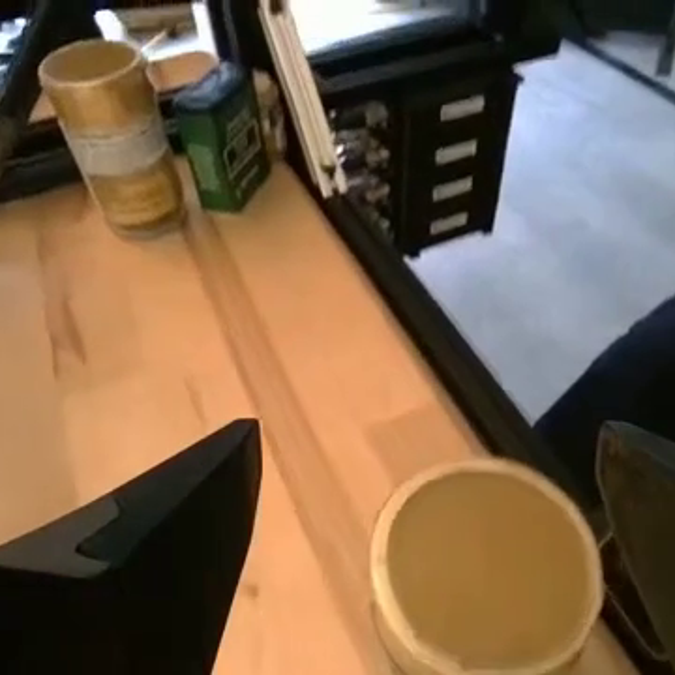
Using the camera on the wrist, should the hand be nudged up or down to point right at the tan cylinder at pixel (96, 85)?
(1) up (2) down
=> 1
How far ahead of the fingertips is the tan cylinder at pixel (96, 85), measured along the gripper's pointing direction?
(1) 171 mm (2) 271 mm
=> 2
Left or right: which way must the jaws travel to line up with the tan cylinder at pixel (96, 85)?
(1) right (2) left
=> 2
